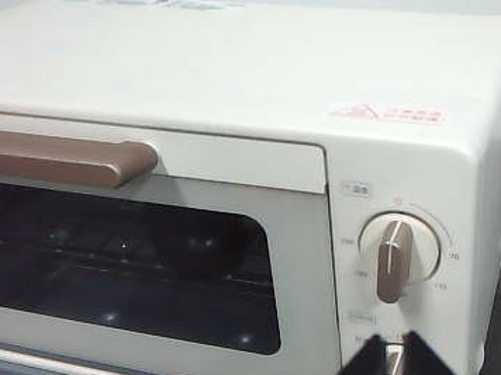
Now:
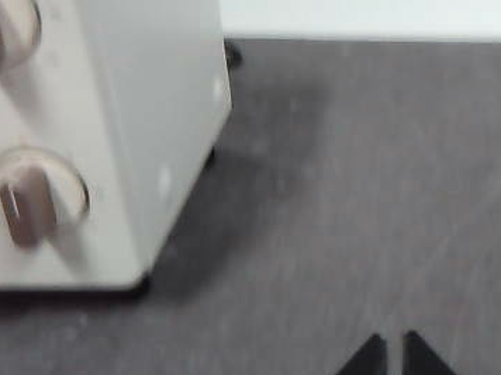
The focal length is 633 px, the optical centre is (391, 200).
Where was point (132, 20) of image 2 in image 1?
[488, 233]
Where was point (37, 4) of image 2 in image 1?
[441, 247]
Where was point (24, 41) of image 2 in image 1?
[425, 271]
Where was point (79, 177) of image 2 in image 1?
hidden
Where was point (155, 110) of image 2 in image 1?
[484, 295]
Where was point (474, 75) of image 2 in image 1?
out of view
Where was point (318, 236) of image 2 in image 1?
out of view
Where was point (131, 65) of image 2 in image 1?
[483, 271]
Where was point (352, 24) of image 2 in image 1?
out of view
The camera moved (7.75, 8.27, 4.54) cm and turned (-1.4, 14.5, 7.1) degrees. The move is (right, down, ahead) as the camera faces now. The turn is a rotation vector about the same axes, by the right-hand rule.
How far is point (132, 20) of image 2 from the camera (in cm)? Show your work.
Match in image 1: (488, 233)
Lens distortion: small
Corrected for the turn = (488, 233) rotated by (1.4, -14.5, -7.1) degrees = (330, 215)
Disparity in x = 330 − 132 = 198 px
Pixels from centre = 330 − 391 = -61 px
Depth = (focal length × move right − pixels from centre × move ahead) ÷ disparity = (633 × 7.75 − (-61) × 4.54) ÷ 198 = (4905.75 − (-276.94)) ÷ 198 = 5182.69 ÷ 198 = 26.2 cm
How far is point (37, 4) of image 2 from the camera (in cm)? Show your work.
Match in image 1: (441, 247)
Lens distortion: small
Corrected for the turn = (441, 247) rotated by (1.4, -14.5, -7.1) degrees = (285, 235)
Disparity in x = 285 − 37 = 248 px
Pixels from centre = 285 − 391 = -106 px
Depth = (focal length × move right − pixels from centre × move ahead) ÷ disparity = (633 × 7.75 − (-106) × 4.54) ÷ 248 = (4905.75 − (-481.24)) ÷ 248 = 5386.99 ÷ 248 = 21.7 cm
